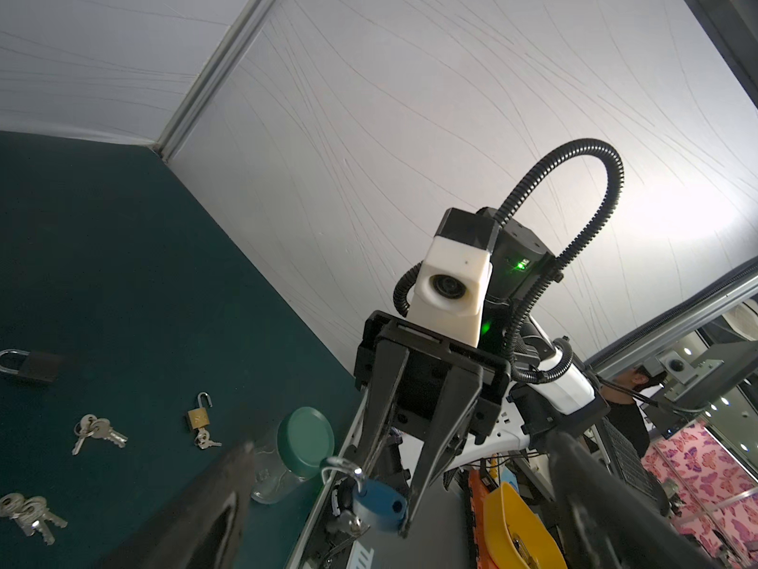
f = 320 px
1. Work out how much the end effector should move sideways and vertically to point at the unlatched blue padlock near column 379, row 506.
left by 0.8 cm; down by 6.2 cm
2. Along the gripper's pointing direction, how far is the fingertip plane from the unlatched blue padlock near column 379, row 506?
2.1 cm
